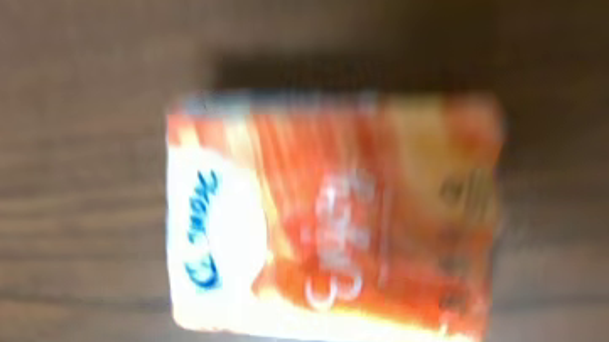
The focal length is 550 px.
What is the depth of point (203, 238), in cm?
12.4
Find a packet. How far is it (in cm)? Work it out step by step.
Pixel: (334, 191)
Endpoints: (167, 221), (496, 223)
Apparent size = √((496 - 167)² + (223 - 221)²) = 329 px
Actual size ≈ 7.2 cm
Distance from the camera = focal length × actual size / apparent size = 550 × 7.2 / 329 = 12.0 cm
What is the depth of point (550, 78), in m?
0.13
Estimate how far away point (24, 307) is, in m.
0.18
